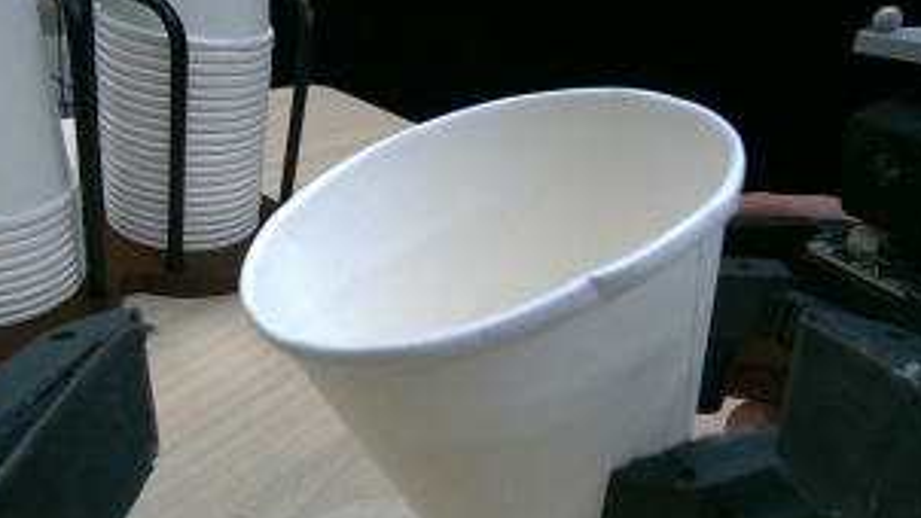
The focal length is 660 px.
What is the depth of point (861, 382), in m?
0.072
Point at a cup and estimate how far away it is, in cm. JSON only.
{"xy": [516, 361], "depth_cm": 8.9}
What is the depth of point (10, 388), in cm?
6.8
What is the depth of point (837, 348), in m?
0.076
